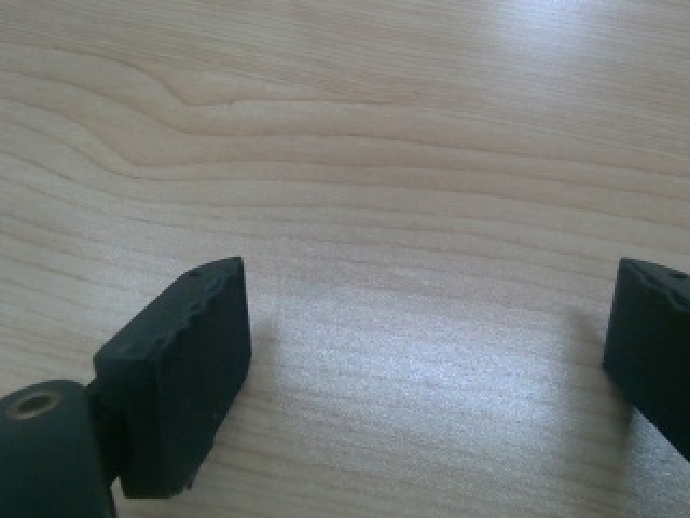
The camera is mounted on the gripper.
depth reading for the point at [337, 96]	14.4 centimetres
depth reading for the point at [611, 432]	9.5 centimetres
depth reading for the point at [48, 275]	12.2 centimetres
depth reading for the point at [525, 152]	13.0 centimetres
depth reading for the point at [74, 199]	13.3 centimetres
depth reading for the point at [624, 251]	11.4 centimetres
